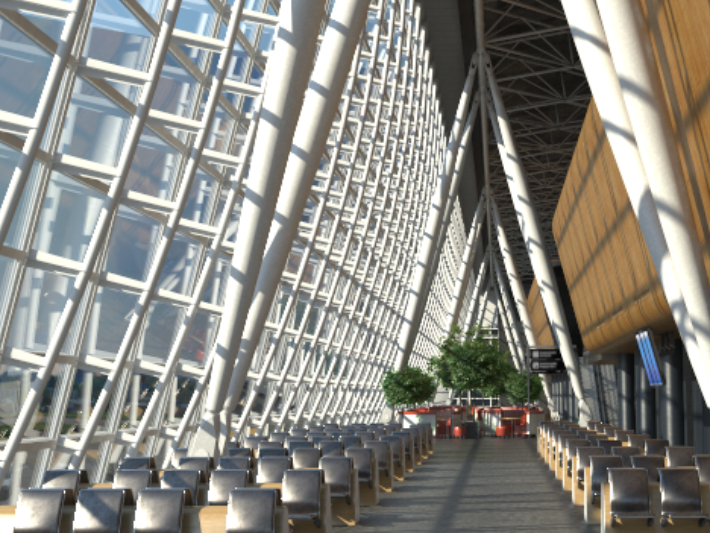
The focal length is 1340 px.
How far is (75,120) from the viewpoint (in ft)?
51.3

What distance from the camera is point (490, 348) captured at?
51512 millimetres

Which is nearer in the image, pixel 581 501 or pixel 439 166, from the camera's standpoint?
pixel 581 501

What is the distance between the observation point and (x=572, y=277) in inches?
1746

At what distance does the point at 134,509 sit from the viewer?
11.8m

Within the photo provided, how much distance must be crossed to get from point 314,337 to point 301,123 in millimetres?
12658

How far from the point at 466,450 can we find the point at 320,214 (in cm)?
1398

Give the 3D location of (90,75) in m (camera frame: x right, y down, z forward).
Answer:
(-2.97, -2.14, 15.05)

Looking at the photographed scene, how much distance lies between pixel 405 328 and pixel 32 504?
40.1m

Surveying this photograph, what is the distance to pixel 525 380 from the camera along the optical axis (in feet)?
198

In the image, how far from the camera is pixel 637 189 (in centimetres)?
2062

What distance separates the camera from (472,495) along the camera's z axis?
22121 mm

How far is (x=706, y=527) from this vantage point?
14.2 meters

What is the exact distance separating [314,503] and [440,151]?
47385mm

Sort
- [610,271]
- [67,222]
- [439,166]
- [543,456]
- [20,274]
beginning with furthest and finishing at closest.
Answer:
[439,166], [543,456], [610,271], [67,222], [20,274]

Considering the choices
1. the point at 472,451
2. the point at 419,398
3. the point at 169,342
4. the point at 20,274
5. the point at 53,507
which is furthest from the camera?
the point at 419,398

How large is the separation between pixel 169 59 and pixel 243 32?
3.91 meters

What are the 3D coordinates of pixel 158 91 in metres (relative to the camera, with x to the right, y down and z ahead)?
(-2.71, -2.40, 18.54)

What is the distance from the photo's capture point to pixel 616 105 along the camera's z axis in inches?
827

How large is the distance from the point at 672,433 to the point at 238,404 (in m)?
11.3

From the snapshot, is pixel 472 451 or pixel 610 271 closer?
pixel 610 271

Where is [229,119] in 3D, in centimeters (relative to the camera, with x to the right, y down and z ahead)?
(-213, -250, 2284)
